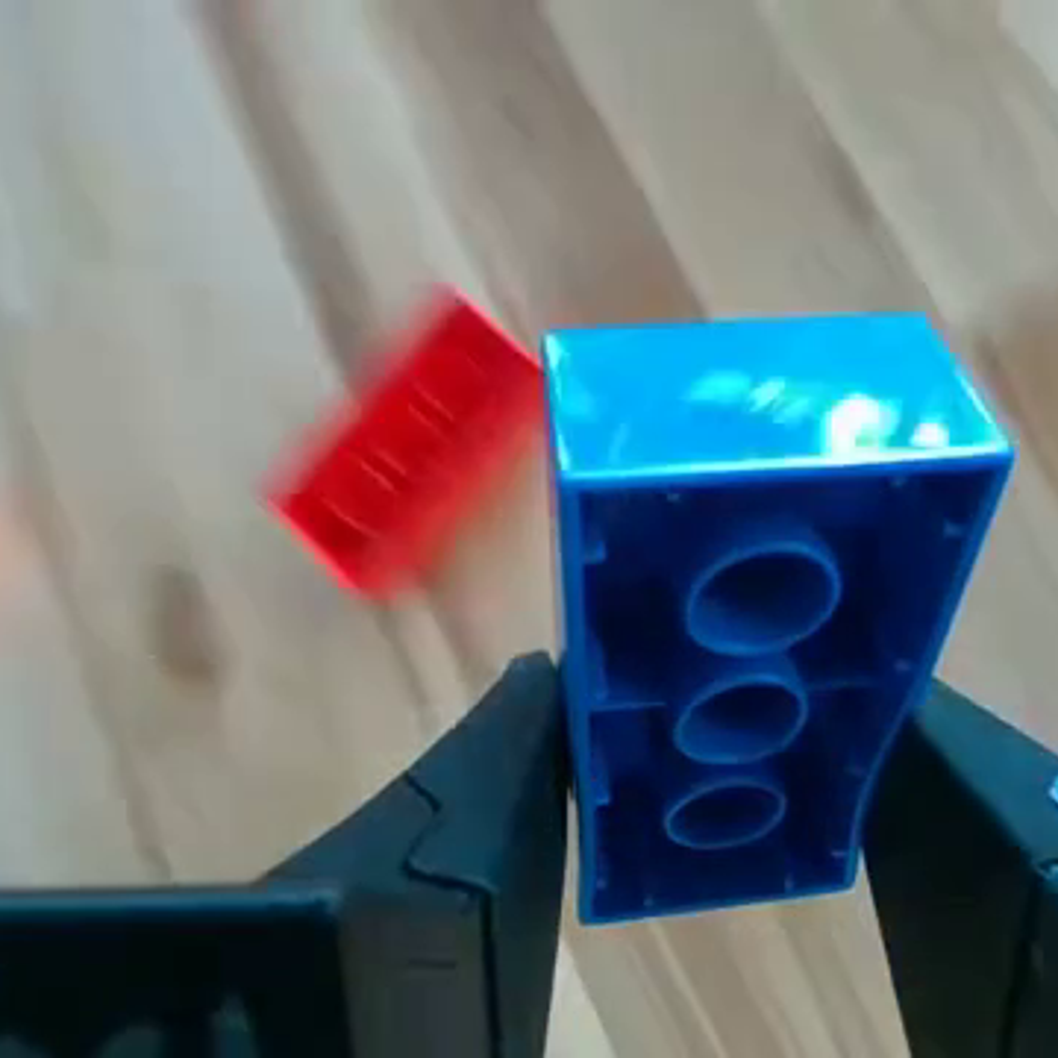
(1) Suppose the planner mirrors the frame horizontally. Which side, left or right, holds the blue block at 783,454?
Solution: left
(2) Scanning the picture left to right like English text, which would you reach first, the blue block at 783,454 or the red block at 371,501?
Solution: the red block
